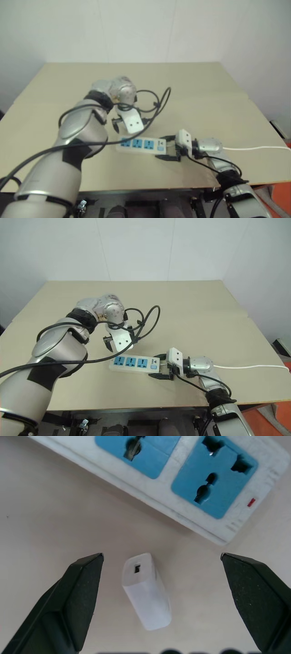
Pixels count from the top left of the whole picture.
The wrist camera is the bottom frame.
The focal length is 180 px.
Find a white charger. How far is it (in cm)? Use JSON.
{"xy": [146, 592], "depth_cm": 11.6}
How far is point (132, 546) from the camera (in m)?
0.14
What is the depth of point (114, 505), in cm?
11.9
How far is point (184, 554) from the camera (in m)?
0.14
